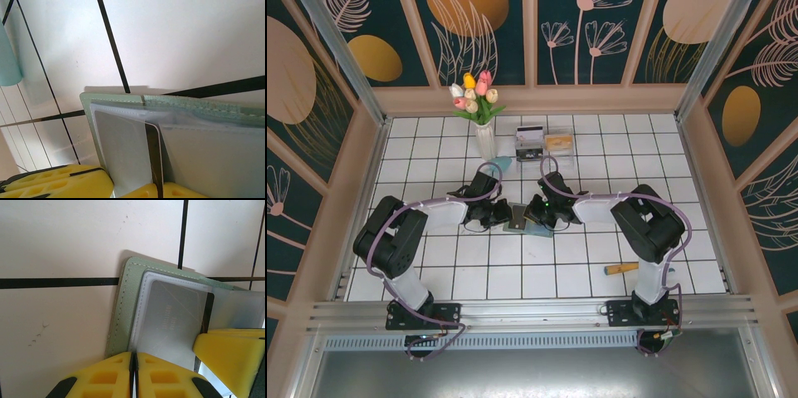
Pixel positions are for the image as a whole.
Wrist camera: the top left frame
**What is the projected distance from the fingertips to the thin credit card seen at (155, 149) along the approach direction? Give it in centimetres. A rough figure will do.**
1 centimetre.

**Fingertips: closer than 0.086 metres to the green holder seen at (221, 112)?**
Yes.

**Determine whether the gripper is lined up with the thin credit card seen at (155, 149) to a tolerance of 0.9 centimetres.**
No.

